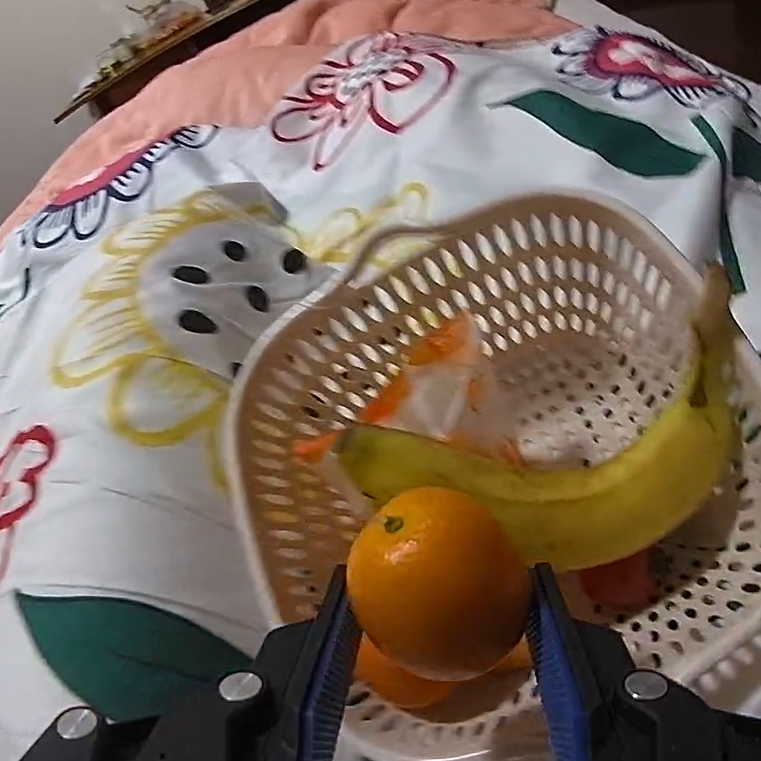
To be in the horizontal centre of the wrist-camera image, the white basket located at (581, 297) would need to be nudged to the left.
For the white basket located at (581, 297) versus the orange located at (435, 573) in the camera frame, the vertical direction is up.
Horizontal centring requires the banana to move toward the left.
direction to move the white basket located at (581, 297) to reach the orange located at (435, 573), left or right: left
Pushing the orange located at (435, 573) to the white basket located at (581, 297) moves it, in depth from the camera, farther
